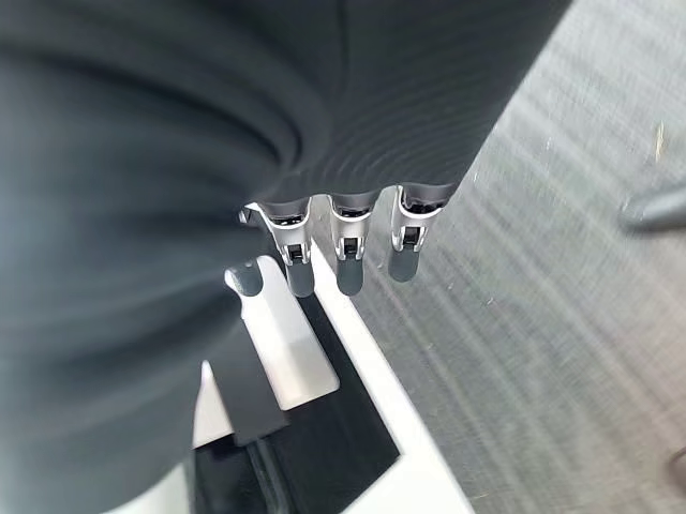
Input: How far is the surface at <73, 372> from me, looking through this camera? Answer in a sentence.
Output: The depth is 61mm.
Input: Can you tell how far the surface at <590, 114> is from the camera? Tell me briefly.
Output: Roughly 546mm.
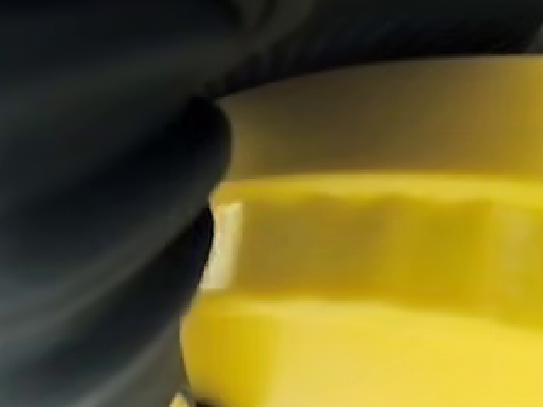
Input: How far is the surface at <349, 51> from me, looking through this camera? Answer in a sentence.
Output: The depth is 94mm.
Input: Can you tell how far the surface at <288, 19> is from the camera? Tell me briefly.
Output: Roughly 78mm.
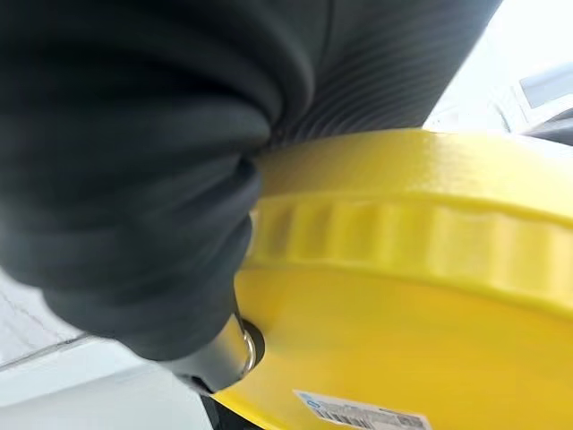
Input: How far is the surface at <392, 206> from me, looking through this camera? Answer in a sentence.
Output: The depth is 66mm.
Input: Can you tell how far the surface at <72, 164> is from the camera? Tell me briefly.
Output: Roughly 46mm.
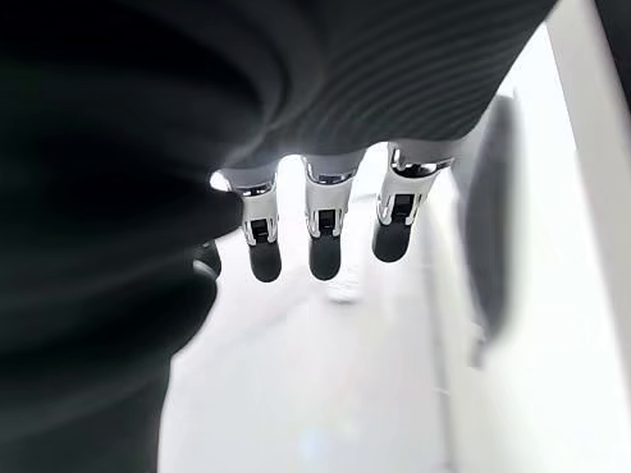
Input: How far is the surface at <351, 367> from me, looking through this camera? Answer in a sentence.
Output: The depth is 810mm.
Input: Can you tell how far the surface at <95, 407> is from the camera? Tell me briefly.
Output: Roughly 59mm.
